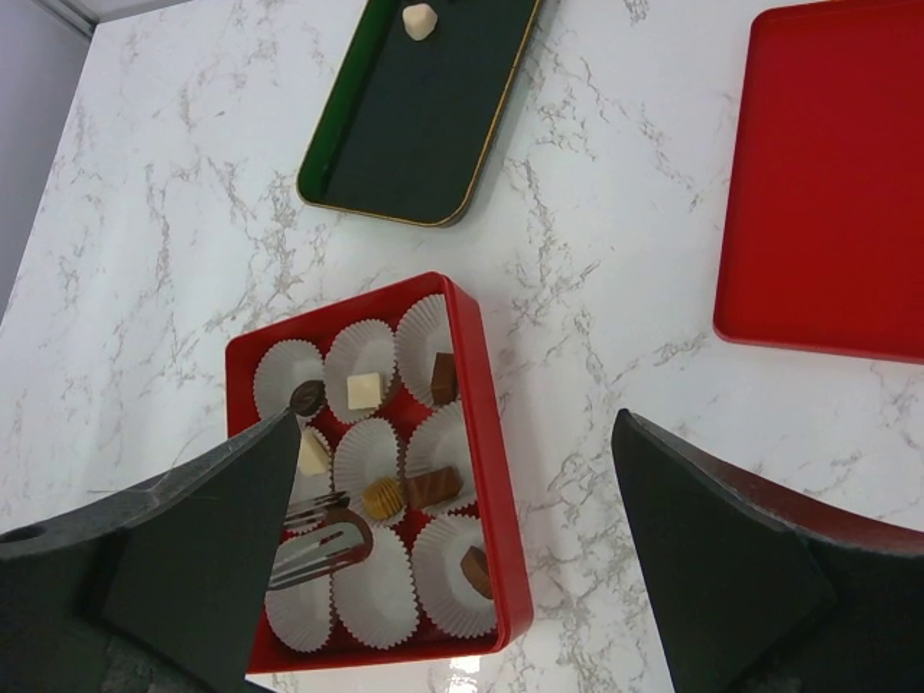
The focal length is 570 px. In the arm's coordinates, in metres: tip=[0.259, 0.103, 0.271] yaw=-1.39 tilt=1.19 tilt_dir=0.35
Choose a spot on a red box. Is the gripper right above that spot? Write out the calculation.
Red box: at (386, 303)
Going straight down, the gripper lands at: (607, 479)
Gap right in the image: about -0.147 m
Gap up in the image: about 0.134 m
Image right, in the arm's axes = (cos(yaw), sin(yaw)) = (cos(-1.39), sin(-1.39)) = (0.180, -0.984)
Image up, in the arm's axes = (-sin(yaw), cos(yaw)) = (0.984, 0.180)
Move = gap right * image right + gap up * image up = -0.147 * (0.180, -0.984) + 0.134 * (0.984, 0.180) = (0.105, 0.169) m
New position = tip + move = (0.259, 0.103) + (0.105, 0.169) = (0.364, 0.272) m
Distance to move = sqrt(0.105^2 + 0.169^2) = 0.199 m
Lined up (within 0.02 m)? 0.199 >= 0.02, so no
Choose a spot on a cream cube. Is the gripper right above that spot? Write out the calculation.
Cream cube: at (364, 389)
Going straight down, the gripper lands at: (607, 479)
Gap right in the image: about -0.178 m
Gap up in the image: about 0.074 m
Image right, in the arm's axes = (cos(yaw), sin(yaw)) = (cos(-1.39), sin(-1.39)) = (0.180, -0.984)
Image up, in the arm's axes = (-sin(yaw), cos(yaw)) = (0.984, 0.180)
Move = gap right * image right + gap up * image up = -0.178 * (0.180, -0.984) + 0.074 * (0.984, 0.180) = (0.041, 0.188) m
New position = tip + move = (0.259, 0.103) + (0.041, 0.188) = (0.300, 0.291) m
Distance to move = sqrt(0.041^2 + 0.188^2) = 0.192 m
Lined up (within 0.02 m)? 0.192 >= 0.02, so no
